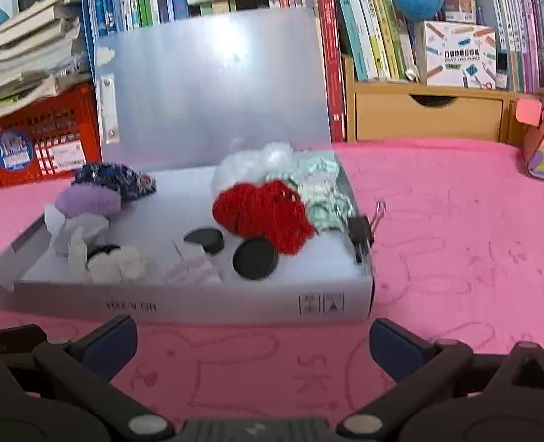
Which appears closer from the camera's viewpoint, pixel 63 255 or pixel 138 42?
pixel 63 255

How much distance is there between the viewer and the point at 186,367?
0.648 feet

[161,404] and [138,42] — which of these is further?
[138,42]

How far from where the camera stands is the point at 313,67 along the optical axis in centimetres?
46.7

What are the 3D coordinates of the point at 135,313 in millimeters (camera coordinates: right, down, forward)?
(-89, 60, 224)

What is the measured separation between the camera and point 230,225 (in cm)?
30.6

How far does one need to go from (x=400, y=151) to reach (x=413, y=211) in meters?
0.179

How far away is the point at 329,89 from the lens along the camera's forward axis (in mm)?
484

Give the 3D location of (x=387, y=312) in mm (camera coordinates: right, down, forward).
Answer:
(76, 59, 227)

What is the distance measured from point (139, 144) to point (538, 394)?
19.96 inches

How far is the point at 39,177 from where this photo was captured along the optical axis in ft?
1.767

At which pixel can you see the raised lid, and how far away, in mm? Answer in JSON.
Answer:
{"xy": [212, 85], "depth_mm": 474}

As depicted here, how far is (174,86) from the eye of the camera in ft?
1.545

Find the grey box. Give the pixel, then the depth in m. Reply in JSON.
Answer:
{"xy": [182, 304], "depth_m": 0.217}

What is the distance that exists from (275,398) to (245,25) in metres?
0.463

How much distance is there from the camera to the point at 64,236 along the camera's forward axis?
284mm

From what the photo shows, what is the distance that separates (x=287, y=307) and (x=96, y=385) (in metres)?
0.157

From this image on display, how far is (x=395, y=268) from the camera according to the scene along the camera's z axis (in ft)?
0.877

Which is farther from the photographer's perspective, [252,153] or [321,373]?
[252,153]
